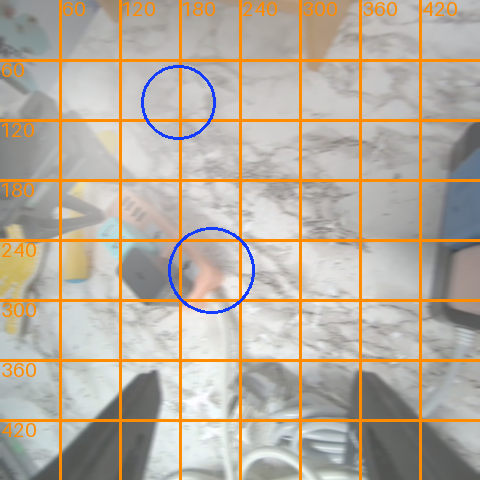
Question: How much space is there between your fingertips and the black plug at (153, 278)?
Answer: It measures 15.1 centimeters.

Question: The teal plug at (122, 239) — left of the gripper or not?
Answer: yes

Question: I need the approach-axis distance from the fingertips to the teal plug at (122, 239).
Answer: The teal plug at (122, 239): 15.4 centimeters.

